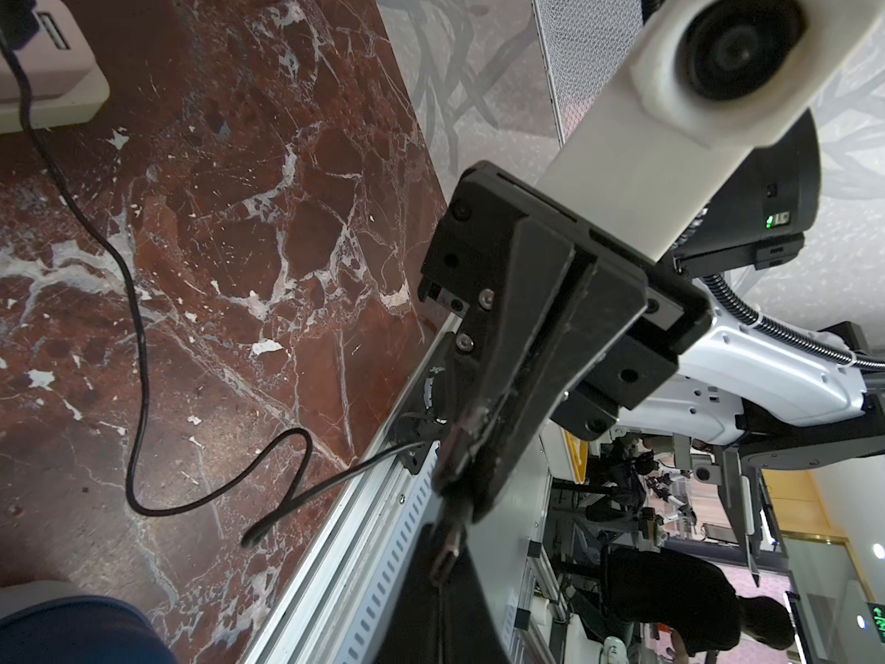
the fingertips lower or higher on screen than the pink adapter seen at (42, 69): Lower.
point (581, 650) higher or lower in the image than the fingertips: Lower.
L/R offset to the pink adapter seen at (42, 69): Left by 16.1 cm.
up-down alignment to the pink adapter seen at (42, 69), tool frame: Up by 10.9 cm.
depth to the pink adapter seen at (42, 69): 15.3 cm.
